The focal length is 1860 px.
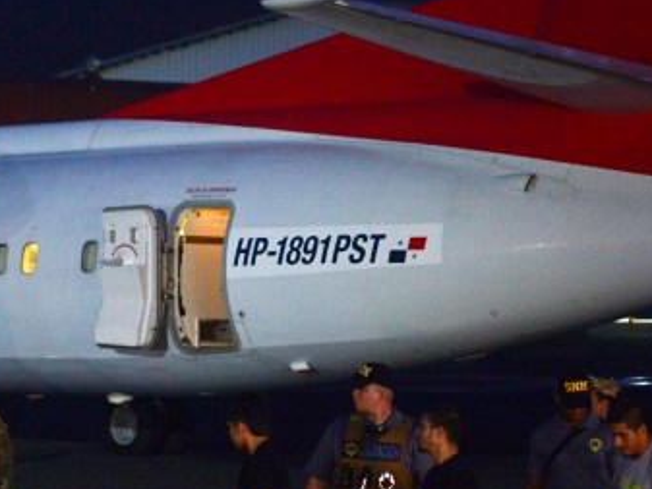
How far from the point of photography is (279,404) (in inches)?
1306

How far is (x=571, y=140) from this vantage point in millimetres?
16954

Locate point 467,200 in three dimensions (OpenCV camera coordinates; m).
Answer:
(1.31, -0.41, 17.60)

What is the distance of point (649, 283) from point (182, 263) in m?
5.40

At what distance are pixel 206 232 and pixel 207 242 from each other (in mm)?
138

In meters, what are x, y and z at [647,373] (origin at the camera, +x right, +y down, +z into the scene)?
(6.96, 2.84, 41.27)

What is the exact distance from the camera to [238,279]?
63.0 feet

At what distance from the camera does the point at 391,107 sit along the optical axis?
62.8ft

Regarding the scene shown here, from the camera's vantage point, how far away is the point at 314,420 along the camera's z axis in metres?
29.3

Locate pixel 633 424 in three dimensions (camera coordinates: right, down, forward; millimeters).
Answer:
(1669, 984, 10315)

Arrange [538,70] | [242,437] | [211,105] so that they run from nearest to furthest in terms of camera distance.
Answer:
[242,437] → [538,70] → [211,105]

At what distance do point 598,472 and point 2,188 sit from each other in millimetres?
12726

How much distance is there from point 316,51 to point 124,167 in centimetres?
258

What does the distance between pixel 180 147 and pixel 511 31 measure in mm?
4480

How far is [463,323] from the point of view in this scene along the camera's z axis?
17879mm

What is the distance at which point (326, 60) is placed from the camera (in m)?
20.2

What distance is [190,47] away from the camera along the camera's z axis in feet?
204

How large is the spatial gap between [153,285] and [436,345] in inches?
134

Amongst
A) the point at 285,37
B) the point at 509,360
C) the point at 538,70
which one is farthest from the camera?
the point at 285,37

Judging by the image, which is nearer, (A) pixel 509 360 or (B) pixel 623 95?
(B) pixel 623 95

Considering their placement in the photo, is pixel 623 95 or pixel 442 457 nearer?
pixel 442 457

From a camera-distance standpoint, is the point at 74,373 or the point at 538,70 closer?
the point at 538,70

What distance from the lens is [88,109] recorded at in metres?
58.6
